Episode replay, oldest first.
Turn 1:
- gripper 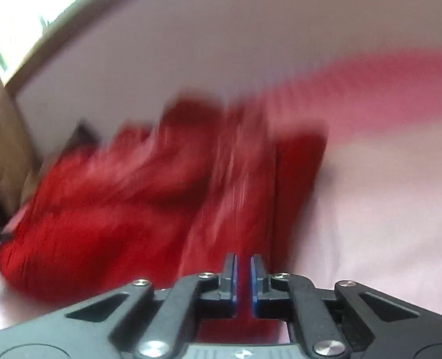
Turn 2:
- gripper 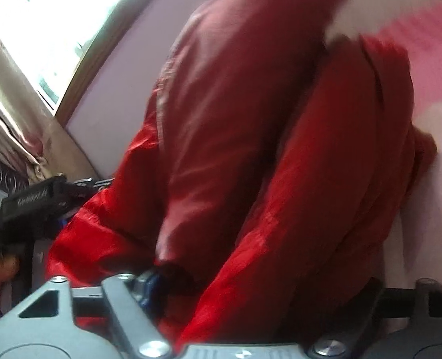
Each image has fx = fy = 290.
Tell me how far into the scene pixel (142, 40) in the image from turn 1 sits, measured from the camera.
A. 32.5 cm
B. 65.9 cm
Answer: B.
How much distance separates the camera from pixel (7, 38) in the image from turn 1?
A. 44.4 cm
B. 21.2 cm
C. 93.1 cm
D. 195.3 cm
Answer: C.
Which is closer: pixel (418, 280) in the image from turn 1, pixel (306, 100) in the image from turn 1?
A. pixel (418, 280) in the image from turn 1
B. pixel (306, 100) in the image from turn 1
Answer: A.
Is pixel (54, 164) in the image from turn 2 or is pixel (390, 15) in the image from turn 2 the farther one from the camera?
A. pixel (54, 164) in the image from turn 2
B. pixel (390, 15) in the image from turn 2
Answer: A.
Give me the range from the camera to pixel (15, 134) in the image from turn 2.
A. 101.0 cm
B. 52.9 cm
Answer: A.
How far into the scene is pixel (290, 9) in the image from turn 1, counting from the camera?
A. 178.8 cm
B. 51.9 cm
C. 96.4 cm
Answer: B.
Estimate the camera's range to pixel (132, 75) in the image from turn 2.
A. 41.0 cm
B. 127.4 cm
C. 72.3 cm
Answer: C.
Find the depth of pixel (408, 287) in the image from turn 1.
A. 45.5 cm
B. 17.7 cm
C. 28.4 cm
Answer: B.
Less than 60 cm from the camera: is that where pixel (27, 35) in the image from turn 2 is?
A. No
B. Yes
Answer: A.
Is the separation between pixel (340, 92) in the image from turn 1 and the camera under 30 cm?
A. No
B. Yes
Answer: A.
